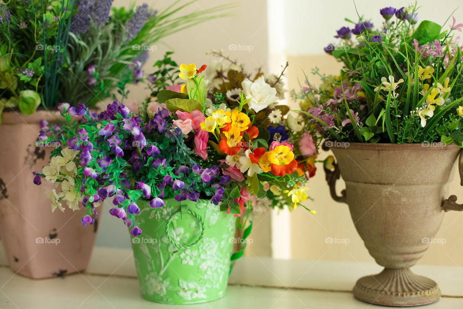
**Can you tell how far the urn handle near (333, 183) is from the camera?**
0.910 m

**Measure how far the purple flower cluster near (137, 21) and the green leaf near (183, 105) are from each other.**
0.226 m

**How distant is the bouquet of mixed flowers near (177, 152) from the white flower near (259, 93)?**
0.131 m

